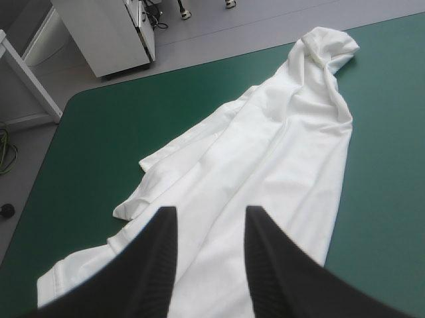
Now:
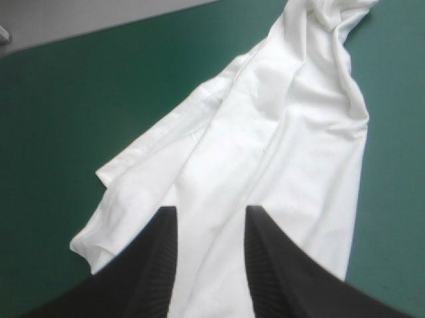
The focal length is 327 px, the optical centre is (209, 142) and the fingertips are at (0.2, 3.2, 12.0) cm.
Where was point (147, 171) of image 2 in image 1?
[178, 157]
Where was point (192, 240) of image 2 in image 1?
[210, 195]
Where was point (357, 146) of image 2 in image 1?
[344, 139]
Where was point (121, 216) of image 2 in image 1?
[157, 182]
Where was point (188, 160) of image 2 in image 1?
[210, 145]
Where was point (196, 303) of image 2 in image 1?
[209, 246]
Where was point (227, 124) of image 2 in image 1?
[242, 125]
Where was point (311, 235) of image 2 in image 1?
[305, 197]
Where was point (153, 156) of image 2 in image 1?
[183, 148]
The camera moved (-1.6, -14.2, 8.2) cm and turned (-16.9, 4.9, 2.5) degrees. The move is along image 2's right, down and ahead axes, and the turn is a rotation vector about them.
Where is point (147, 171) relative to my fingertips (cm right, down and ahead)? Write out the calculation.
Match in image 1: (178, 157)
Lens distortion: small
Without the rotation = (178, 157) rotated by (16.9, -4.9, -2.5) degrees = (146, 60)
Disparity in y = 60 - 171 = -111 px
Pixels from centre = 60 - 142 = -82 px
Depth = (focal length * move down - pixels from centre * move ahead) / disparity = (327 * (-14.2) - (-82) * 8.2) / (-111) = (-4643.4 - (-672.4)) / (-111) = -3971 / (-111) = 35.8 cm
Right of the camera = (x - centre x) * depth / focal length = (147 - 209) * 35.8 / 327 = -6.8 cm
Down from the camera = (y - centre y) * depth / focal length = (171 - 142) * 35.8 / 327 = 3.2 cm
From the fingertips = (right, down, depth) - fingertips = (-6.8, 3.2, 35.8) - (0.2, 3.2, 12.0) = (-7.0, 0.0, 23.8) cm
Would closing now pinch that exact spot? no
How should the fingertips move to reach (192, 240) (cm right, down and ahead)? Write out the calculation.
Match in image 1: (210, 195)
Lens distortion: small
Without the rotation = (210, 195) rotated by (16.9, -4.9, -2.5) degrees = (182, 98)
Disparity in y = 98 - 240 = -142 px
Pixels from centre = 98 - 142 = -44 px
Depth = (focal length * move down - pixels from centre * move ahead) / disparity = (327 * (-14.2) - (-44) * 8.2) / (-142) = (-4643.4 - (-360.8)) / (-142) = -4282.6 / (-142) = 30.2 cm
Right of the camera = (x - centre x) * depth / focal length = (192 - 209) * 30.2 / 327 = -1.6 cm
Down from the camera = (y - centre y) * depth / focal length = (240 - 142) * 30.2 / 327 = 9.1 cm
From the fingertips = (right, down, depth) - fingertips = (-1.6, 9.1, 30.2) - (0.2, 3.2, 12.0) = (-1.8, 5.9, 18.2) cm
Would closing now pinch that exact spot? no
